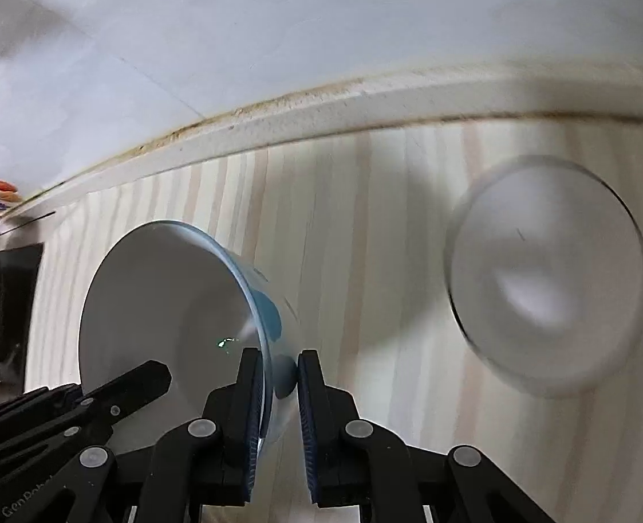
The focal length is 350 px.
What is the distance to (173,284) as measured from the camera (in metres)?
0.158

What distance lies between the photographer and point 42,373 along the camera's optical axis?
0.403 metres

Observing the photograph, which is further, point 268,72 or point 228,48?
point 268,72

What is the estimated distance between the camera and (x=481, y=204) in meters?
0.204

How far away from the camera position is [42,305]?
0.441 metres

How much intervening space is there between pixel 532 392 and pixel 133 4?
31.1 cm

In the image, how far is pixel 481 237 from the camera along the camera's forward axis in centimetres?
20.0

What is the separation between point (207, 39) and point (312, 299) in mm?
182

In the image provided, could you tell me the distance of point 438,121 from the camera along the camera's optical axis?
0.222 m

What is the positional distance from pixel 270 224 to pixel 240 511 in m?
0.231

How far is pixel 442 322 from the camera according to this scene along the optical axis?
0.200 metres

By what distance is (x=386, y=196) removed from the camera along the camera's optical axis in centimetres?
23.3

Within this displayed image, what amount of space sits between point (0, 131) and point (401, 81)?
0.400 m

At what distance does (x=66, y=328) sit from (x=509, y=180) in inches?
20.58

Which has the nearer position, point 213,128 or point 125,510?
point 125,510

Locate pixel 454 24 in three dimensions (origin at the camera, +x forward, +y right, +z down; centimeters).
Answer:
(14.6, 7.4, -12.3)

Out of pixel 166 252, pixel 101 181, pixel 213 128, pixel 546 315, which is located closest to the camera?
pixel 166 252

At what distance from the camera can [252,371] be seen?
3.72 inches

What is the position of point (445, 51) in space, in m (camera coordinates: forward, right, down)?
(0.167, 0.074, -0.119)

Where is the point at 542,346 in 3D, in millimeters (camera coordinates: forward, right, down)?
(170, 128, 47)

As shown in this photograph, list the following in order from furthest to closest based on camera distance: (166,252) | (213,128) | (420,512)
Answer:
(213,128)
(166,252)
(420,512)

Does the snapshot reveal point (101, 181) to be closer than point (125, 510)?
No

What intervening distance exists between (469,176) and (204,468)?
214mm
